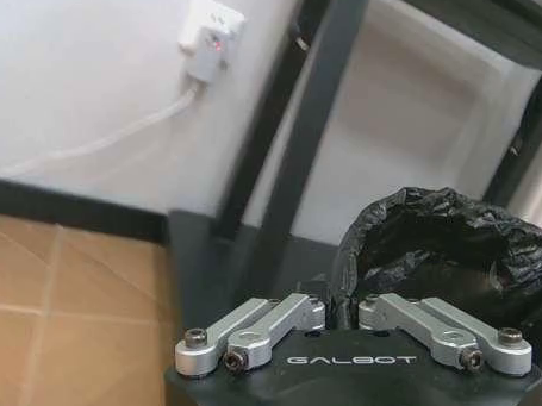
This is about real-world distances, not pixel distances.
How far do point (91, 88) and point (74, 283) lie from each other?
29.9 cm

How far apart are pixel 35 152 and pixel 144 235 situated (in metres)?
0.225

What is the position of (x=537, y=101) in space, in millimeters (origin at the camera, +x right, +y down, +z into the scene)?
(517, -196, 858)

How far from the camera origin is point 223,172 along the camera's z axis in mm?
872

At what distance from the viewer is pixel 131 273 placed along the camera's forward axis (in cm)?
77.9

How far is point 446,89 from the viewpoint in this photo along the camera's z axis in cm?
93.3

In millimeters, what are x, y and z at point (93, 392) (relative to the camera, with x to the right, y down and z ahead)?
(-195, 209, 545)

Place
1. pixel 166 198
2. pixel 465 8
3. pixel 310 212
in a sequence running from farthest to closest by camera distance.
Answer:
pixel 310 212
pixel 166 198
pixel 465 8

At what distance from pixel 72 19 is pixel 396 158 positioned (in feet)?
2.107

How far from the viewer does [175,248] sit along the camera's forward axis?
2.338ft

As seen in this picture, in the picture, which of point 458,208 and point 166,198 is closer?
point 458,208

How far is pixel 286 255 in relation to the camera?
2.759 ft

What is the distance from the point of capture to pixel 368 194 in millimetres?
990

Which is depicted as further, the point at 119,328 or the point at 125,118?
the point at 125,118

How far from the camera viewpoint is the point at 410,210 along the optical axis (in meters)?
0.249

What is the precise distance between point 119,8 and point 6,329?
0.466m

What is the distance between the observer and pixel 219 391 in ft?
0.454
